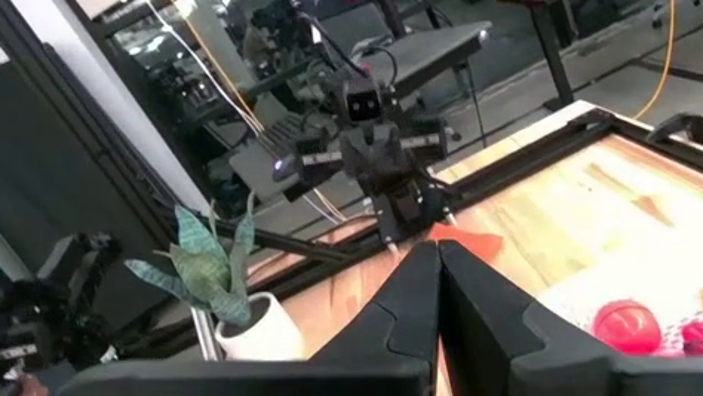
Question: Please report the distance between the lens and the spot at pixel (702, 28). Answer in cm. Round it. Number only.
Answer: 291

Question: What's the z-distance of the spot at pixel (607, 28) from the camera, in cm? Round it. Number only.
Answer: 368

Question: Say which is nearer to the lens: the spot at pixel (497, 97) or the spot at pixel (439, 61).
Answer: spot at pixel (439, 61)

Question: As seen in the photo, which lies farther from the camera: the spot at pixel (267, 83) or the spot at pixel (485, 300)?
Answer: spot at pixel (267, 83)

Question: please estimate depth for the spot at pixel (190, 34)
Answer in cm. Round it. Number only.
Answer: 362

